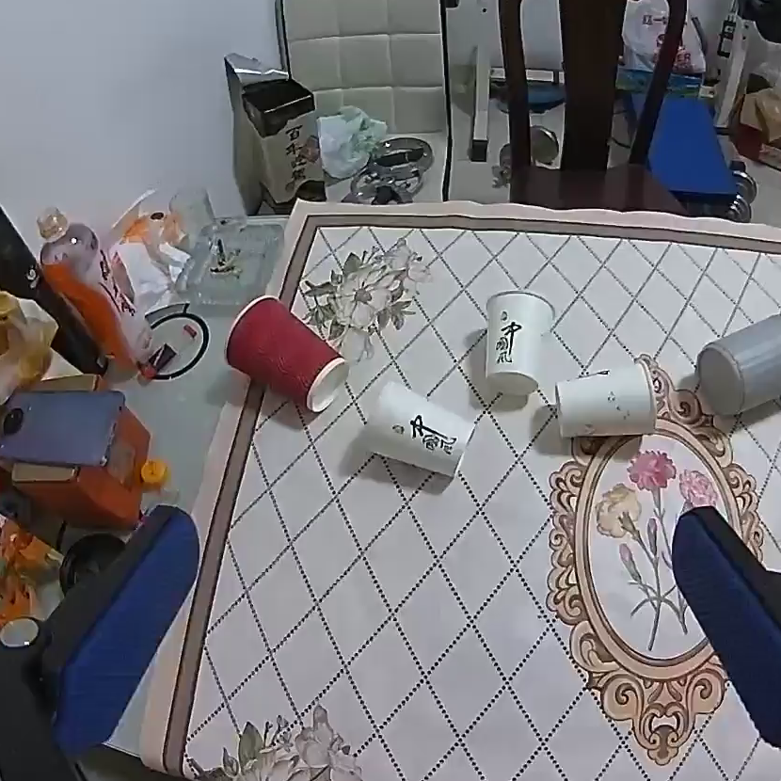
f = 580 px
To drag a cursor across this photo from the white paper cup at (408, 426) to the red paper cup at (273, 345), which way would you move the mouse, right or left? left
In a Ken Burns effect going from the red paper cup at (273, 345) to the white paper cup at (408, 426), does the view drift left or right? right
